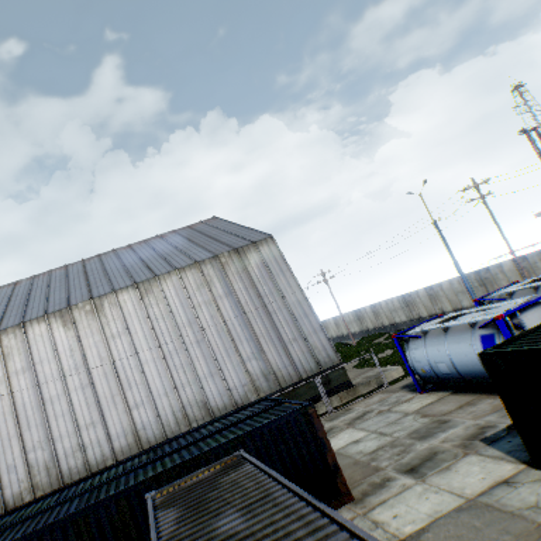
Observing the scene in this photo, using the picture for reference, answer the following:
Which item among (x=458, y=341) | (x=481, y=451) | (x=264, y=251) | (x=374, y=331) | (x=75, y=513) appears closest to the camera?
(x=75, y=513)

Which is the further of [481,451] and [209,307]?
[209,307]

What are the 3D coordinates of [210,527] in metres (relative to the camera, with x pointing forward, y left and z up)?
(7.62, 1.05, -4.31)

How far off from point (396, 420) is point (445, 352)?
11.6ft

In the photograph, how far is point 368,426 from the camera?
68.9ft

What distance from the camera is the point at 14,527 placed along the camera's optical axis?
13.2 m

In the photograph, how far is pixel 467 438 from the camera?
51.4 ft

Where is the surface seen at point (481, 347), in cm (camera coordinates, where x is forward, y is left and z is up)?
(1839, -779, -292)

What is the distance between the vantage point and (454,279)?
4319cm

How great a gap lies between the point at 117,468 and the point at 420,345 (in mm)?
14160

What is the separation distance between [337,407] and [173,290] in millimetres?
12222

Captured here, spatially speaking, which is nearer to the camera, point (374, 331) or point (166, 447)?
point (166, 447)

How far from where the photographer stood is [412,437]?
693 inches

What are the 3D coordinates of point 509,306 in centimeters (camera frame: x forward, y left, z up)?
(1848, -886, -137)

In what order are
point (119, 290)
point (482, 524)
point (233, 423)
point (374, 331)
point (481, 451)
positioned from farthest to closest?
1. point (374, 331)
2. point (119, 290)
3. point (233, 423)
4. point (481, 451)
5. point (482, 524)

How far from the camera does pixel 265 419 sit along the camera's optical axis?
15.2 metres

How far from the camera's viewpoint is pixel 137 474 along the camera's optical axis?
14.2 m

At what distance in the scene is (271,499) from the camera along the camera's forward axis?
26.0ft

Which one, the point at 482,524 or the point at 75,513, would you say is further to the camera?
the point at 75,513

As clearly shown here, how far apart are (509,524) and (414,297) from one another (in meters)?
40.0

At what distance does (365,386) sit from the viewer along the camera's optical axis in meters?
28.1

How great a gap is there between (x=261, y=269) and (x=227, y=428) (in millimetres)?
15874

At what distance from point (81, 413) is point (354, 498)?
1670 cm
